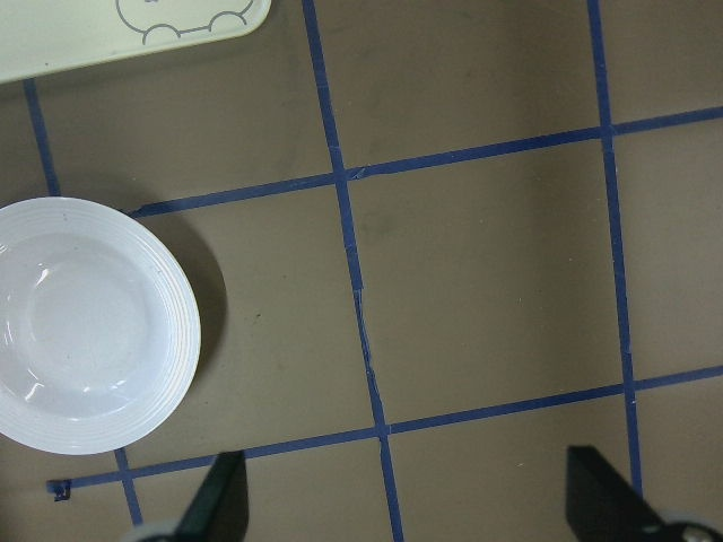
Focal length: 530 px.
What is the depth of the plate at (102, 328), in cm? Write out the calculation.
Physical span ≈ 21.7 cm
Opposite edges: (99, 204), (99, 452)
Span in the image = 452 − 204 = 248 px
Depth = focal length × physical span ÷ span in the image = 530 × 21.7 ÷ 248 = 46.4 cm
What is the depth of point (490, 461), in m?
0.511
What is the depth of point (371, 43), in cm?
44.9
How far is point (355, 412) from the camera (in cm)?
49.9
